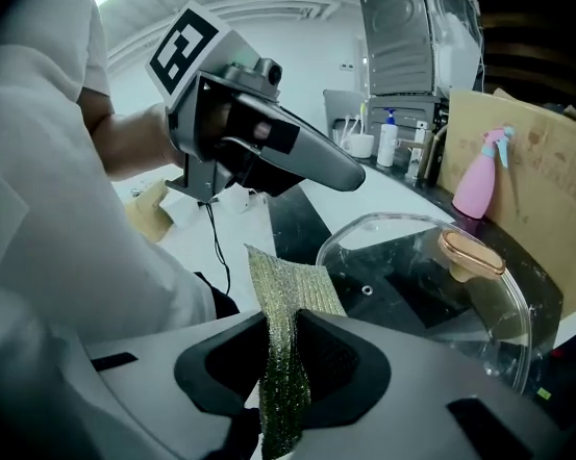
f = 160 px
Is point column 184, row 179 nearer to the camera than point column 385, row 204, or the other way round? point column 184, row 179
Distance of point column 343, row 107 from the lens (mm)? 1692 millimetres
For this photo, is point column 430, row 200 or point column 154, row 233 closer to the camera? point column 430, row 200
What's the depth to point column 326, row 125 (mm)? 1875 millimetres
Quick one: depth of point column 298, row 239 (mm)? 237 millimetres
